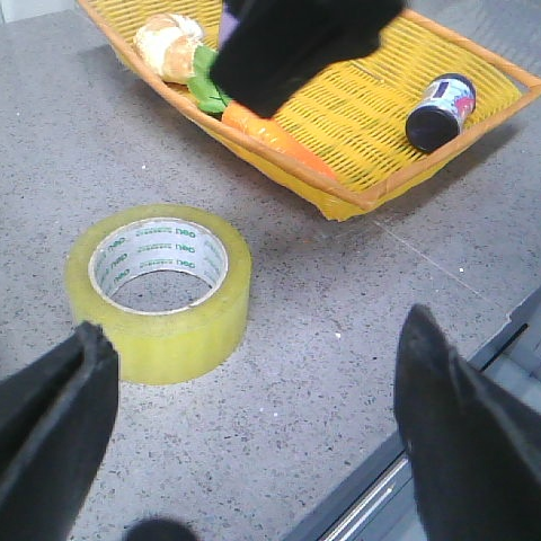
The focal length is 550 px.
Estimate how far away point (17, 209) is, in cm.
43.0
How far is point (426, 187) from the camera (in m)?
0.488
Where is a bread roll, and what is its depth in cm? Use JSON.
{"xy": [170, 45], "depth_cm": 52.1}
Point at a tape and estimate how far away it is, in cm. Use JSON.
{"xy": [160, 290], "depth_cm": 38.5}
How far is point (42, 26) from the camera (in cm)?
66.1
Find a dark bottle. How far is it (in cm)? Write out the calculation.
Pixel: (441, 111)
Opposite edges: (417, 149), (466, 78)
Apparent span = sqrt((466 - 417)^2 + (149 - 78)^2) = 86 px
Physical span ≈ 8.2 cm
Distance = focal length * physical span / apparent span = 550 * 8.2 / 86 = 52.4 cm
